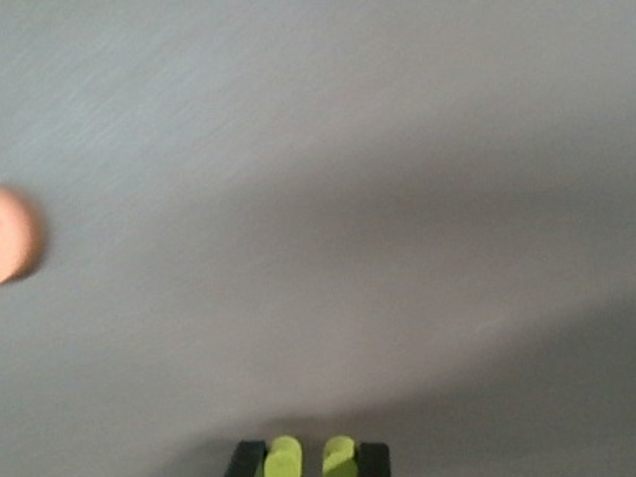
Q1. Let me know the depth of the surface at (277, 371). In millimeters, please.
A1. about 172 millimeters

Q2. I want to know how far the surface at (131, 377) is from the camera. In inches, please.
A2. about 7 inches

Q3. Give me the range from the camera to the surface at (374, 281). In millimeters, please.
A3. about 168 millimeters

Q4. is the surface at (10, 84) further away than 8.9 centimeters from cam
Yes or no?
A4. yes

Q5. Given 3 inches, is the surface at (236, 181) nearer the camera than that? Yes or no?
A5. no

